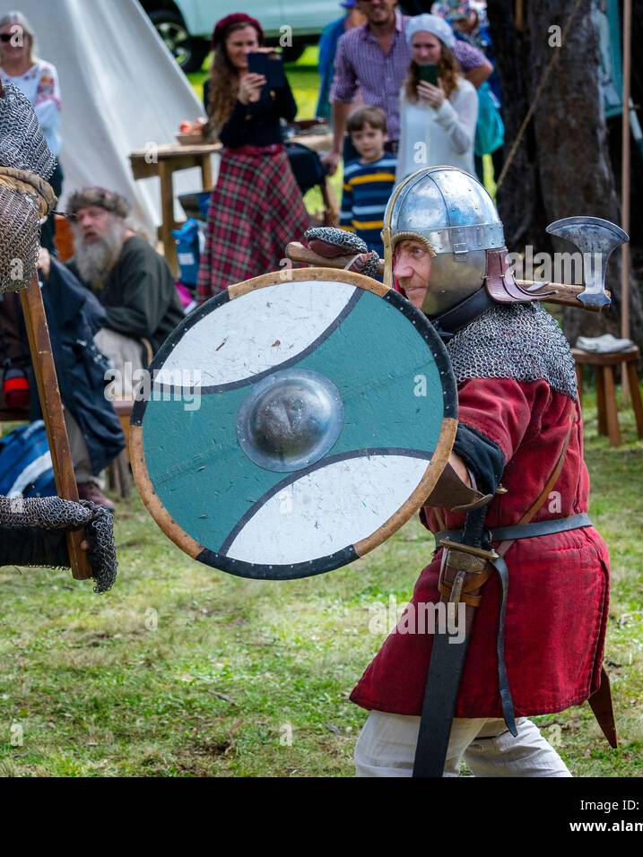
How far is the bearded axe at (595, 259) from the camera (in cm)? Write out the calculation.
Edge pixels: (486, 255), (606, 264)
Physical size: about 26.7 cm
Size in the image = sqrt((606 - 486)^2 + (264 - 255)^2) = 120 px
Focal length: about 1430 px
Distance from the camera = focal length * physical size / size in the image = 1430 * 26.7 / 120 = 318.2 cm
